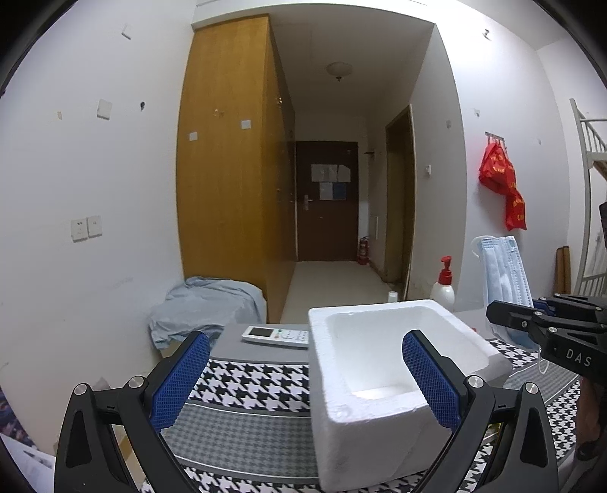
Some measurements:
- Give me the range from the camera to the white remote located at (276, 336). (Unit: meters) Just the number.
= 0.487
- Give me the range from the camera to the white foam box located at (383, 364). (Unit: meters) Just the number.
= 0.300
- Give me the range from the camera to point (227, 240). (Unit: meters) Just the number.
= 1.403
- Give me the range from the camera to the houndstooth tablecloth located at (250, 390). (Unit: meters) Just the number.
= 0.343
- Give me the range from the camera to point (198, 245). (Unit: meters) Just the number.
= 1.417
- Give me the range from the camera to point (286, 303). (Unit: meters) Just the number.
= 2.448
